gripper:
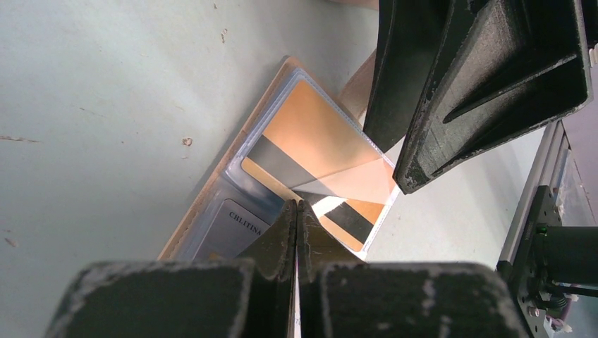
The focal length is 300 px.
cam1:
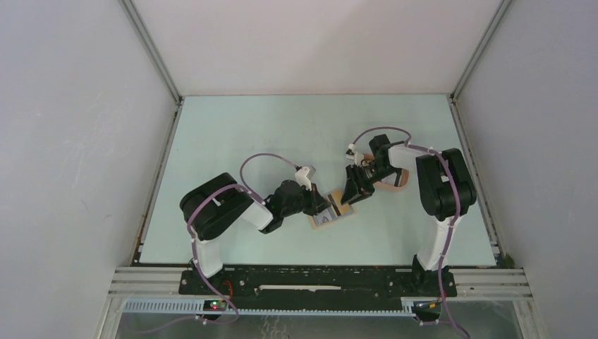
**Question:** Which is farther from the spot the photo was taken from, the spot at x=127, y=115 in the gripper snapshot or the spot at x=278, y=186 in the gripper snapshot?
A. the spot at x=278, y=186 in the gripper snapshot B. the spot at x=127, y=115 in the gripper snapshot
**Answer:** A

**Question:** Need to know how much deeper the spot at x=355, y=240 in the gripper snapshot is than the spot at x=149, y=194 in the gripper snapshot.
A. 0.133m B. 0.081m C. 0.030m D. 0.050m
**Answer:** D

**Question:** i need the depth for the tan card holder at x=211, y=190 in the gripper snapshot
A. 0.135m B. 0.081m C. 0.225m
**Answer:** A

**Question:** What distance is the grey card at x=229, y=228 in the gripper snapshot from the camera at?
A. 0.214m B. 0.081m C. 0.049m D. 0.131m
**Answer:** D

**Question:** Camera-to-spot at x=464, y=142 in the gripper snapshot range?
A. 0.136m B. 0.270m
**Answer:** A

